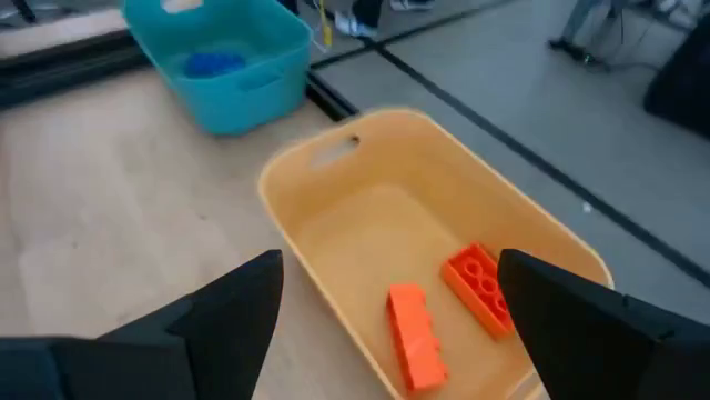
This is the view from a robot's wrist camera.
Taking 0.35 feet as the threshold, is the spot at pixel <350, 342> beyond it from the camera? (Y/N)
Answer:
Y
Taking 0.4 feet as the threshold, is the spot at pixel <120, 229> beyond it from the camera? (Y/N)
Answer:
Y
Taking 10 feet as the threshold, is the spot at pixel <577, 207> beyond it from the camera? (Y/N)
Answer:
N
